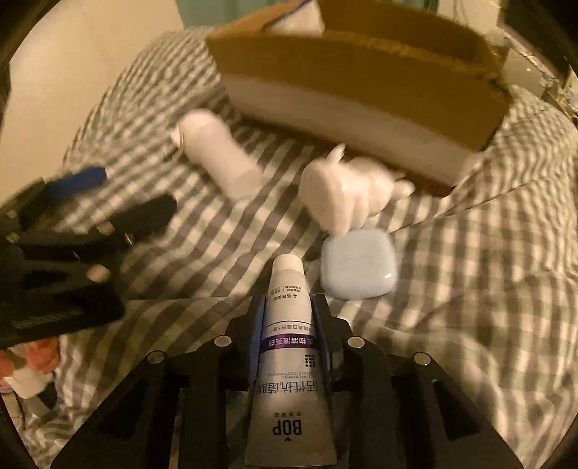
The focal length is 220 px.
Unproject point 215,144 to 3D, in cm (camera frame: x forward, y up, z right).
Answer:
(15.8, 7.7, -5.7)

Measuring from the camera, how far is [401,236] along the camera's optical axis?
0.473 feet

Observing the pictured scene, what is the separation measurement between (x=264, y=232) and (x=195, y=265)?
0.178 feet

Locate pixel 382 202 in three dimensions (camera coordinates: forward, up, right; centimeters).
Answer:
(14.1, 2.7, 6.5)

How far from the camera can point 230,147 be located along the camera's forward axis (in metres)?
0.16

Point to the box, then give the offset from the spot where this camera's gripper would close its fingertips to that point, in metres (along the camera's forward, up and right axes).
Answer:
(361, 72), offset (-0.037, 0.130, 0.040)

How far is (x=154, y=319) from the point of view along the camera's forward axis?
4.17 inches

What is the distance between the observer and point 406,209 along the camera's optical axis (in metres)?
0.15

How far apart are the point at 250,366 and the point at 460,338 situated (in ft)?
0.31

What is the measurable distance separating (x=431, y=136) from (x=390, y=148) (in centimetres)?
3.5

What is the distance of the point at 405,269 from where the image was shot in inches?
5.12

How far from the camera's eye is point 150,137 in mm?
181

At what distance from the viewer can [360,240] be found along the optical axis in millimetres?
140

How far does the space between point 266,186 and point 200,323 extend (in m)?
0.11

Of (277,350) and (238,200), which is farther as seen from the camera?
(238,200)

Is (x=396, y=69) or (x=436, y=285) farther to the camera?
(x=436, y=285)

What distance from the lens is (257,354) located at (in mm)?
82

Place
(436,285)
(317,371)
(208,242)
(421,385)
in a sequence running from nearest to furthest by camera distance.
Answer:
(421,385) → (317,371) → (436,285) → (208,242)
